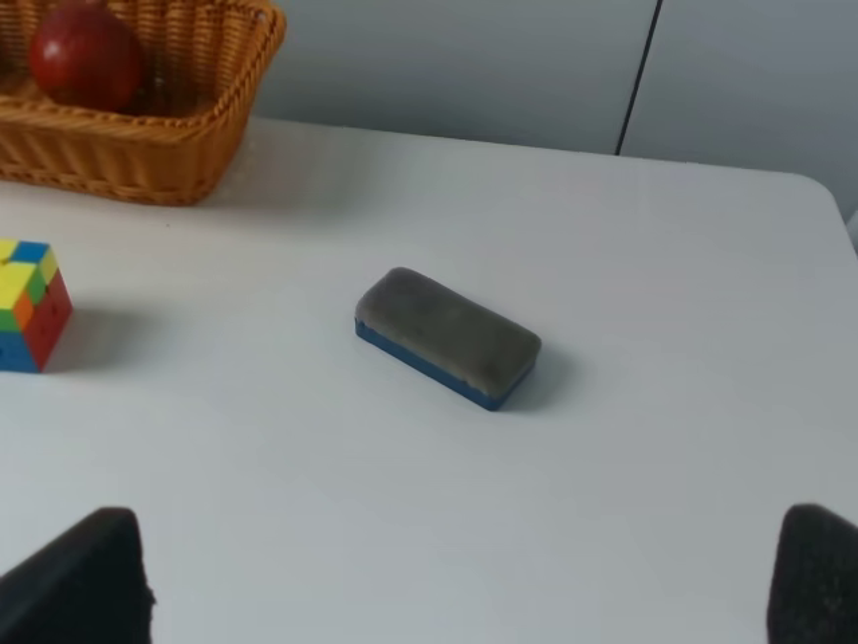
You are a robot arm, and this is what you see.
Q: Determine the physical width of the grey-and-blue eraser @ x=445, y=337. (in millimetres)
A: Something like 52 mm.
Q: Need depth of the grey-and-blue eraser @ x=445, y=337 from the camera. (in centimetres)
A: Somewhere near 48.3 cm.
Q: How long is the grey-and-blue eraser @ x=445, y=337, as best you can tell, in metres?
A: close to 0.111 m
